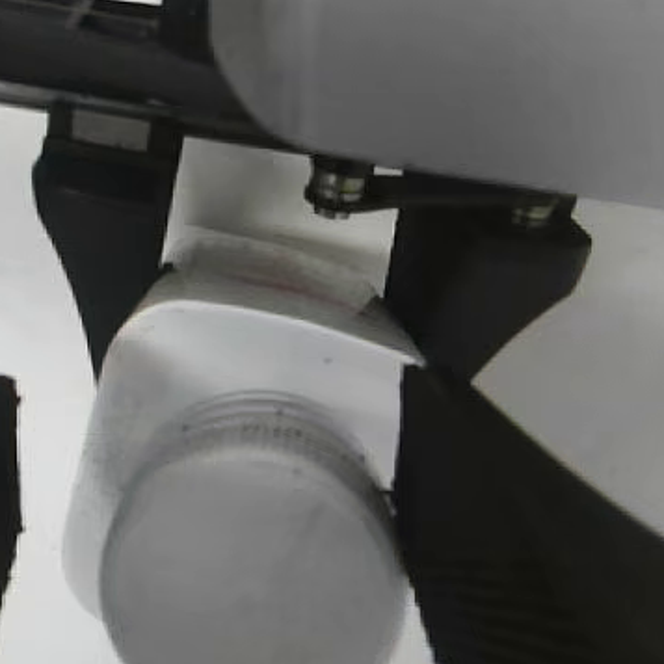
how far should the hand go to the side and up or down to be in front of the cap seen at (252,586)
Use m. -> 0.005 meters to the right / 0.010 meters down
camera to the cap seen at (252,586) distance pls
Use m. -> approx. 0.111 meters
